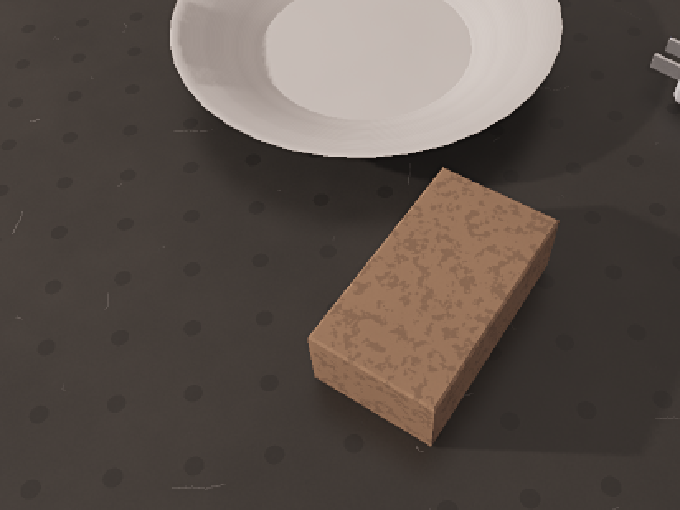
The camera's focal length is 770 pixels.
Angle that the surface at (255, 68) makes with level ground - 25°
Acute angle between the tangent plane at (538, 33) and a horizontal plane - 27°
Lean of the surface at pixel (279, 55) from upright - 90°
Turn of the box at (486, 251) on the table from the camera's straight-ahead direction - 39°
